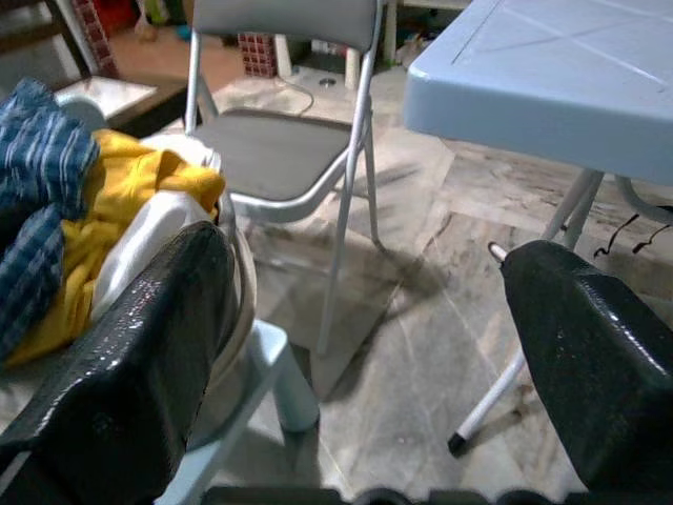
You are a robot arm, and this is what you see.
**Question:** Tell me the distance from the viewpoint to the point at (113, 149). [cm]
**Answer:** 41.8

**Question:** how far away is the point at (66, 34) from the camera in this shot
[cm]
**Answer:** 120.4

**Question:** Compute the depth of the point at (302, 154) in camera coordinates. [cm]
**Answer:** 88.0

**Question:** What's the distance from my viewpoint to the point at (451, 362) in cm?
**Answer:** 97.3

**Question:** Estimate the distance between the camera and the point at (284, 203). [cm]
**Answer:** 75.5

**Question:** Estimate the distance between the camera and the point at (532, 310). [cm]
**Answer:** 8.9

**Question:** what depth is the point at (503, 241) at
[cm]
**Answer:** 122.7

